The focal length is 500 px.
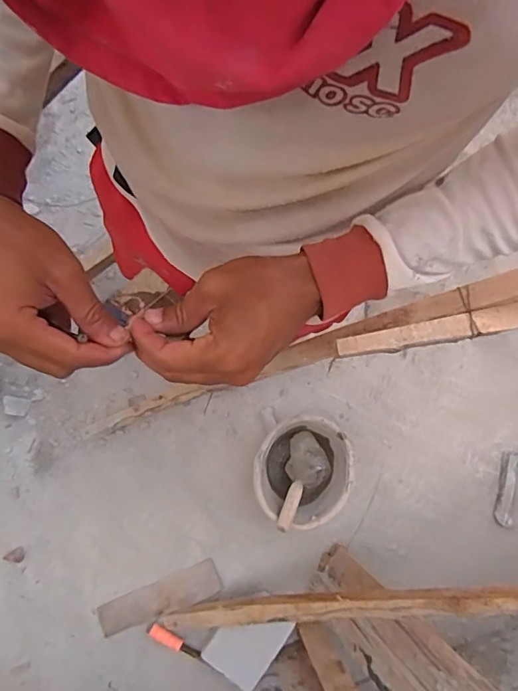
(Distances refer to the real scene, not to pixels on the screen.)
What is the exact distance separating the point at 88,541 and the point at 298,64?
51.38 inches

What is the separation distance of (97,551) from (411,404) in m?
0.90

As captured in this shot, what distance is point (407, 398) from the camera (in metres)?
1.38

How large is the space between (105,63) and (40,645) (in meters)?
1.34

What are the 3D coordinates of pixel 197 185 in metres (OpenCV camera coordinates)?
(-0.046, -0.120, 0.379)

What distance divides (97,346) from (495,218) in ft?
0.95

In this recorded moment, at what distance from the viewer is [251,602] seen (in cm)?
109.3

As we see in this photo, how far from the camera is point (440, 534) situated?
4.244 feet

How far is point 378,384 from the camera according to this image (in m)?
1.39

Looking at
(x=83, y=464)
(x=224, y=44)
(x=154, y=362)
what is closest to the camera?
(x=224, y=44)

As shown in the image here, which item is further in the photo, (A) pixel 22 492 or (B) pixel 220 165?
(A) pixel 22 492

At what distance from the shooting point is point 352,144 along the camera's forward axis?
0.29 metres

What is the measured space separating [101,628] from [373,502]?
0.75 meters

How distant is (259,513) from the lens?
133.3 cm

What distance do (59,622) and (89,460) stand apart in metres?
0.39

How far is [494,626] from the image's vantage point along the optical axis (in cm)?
126.4

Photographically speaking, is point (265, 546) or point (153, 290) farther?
point (265, 546)

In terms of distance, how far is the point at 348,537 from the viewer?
129.4 cm

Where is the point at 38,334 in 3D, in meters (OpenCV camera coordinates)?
(-0.142, -0.007, 0.324)

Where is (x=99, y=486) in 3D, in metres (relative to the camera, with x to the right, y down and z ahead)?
(-0.410, 0.363, 1.293)

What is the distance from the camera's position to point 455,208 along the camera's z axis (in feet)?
1.15

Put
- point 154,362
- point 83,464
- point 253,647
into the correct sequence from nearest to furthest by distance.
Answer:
point 154,362 < point 253,647 < point 83,464

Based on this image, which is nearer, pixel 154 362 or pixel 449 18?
pixel 449 18
